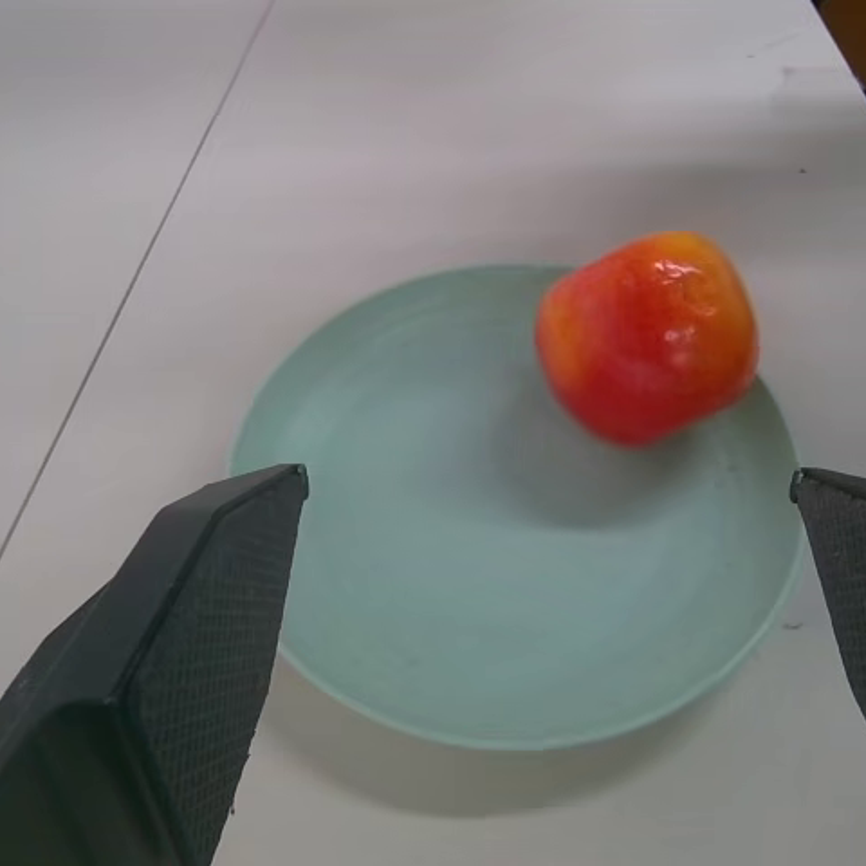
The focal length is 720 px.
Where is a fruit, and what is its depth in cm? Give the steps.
Location: (648, 332)
Edges: (550, 385), (746, 292)
Apparent size = sqrt((746 - 550)^2 + (385 - 292)^2) = 217 px
True size: about 7.2 cm
Depth = focal length * true size / apparent size = 720 * 7.2 / 217 = 23.9 cm
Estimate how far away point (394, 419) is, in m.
0.276
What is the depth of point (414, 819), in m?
0.199
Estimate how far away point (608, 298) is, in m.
0.231
